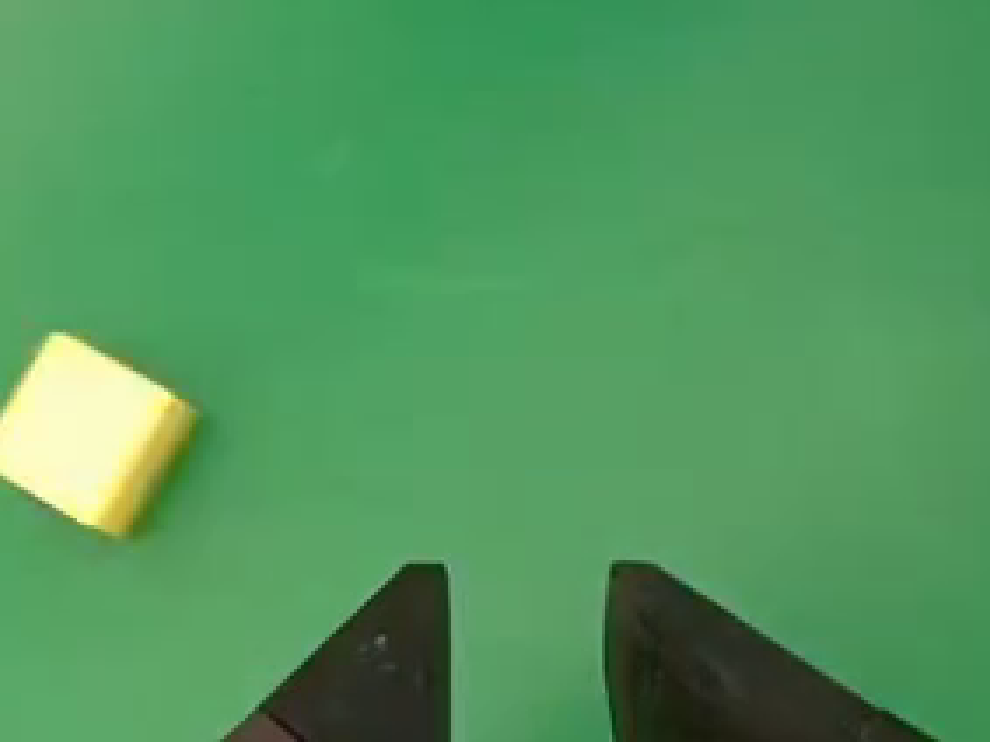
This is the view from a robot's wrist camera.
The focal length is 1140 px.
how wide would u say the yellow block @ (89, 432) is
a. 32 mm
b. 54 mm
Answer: a.
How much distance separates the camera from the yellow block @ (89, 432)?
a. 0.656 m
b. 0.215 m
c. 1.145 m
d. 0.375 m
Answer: b.
